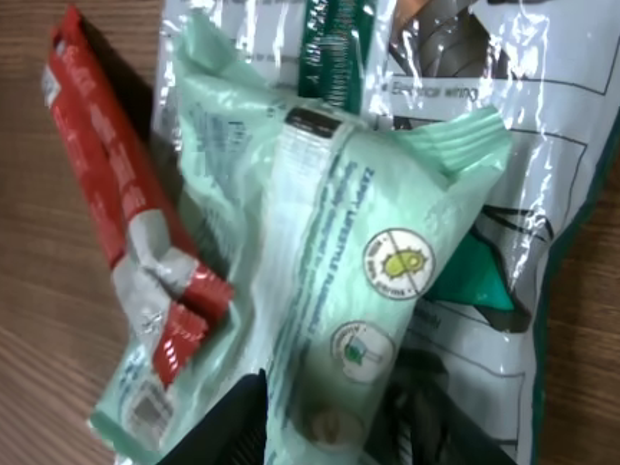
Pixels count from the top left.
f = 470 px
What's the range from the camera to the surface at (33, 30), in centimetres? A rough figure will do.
20cm, roughly.
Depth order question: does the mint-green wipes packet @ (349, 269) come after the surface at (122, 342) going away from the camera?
no
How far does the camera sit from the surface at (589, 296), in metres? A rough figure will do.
Depth: 0.10m.
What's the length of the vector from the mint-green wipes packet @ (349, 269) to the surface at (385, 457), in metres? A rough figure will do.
Close to 0.05m.
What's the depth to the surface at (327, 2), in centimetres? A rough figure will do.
It's 11cm away.
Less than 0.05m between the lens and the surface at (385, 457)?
no
